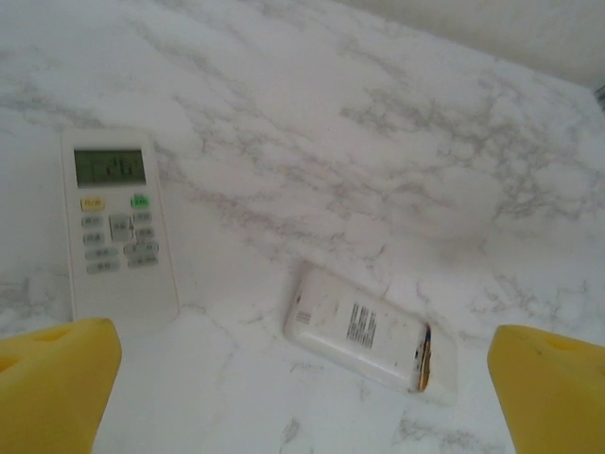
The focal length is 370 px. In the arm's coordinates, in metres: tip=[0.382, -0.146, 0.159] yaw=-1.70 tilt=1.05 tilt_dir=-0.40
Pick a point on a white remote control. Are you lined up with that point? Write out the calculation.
White remote control: at (120, 265)
Spot straight below the gripper: (199, 379)
Gap right in the picture: about -0.055 m
Gap up in the picture: about 0.056 m
Picture right, in the arm's axes = (cos(yaw), sin(yaw)) = (cos(-1.70), sin(-1.70)) = (-0.129, -0.992)
Picture up, in the arm's axes = (-sin(yaw), cos(yaw)) = (0.992, -0.129)
Move = gap right * picture right + gap up * picture up = -0.055 * (-0.129, -0.992) + 0.056 * (0.992, -0.129) = (0.063, 0.047) m
Goal = tip + move = (0.382, -0.146) + (0.063, 0.047) = (0.445, -0.099) m
Distance to move = sqrt(0.063^2 + 0.047^2) = 0.079 m
Lined up (within 0.02 m)? 0.079 >= 0.02, so no
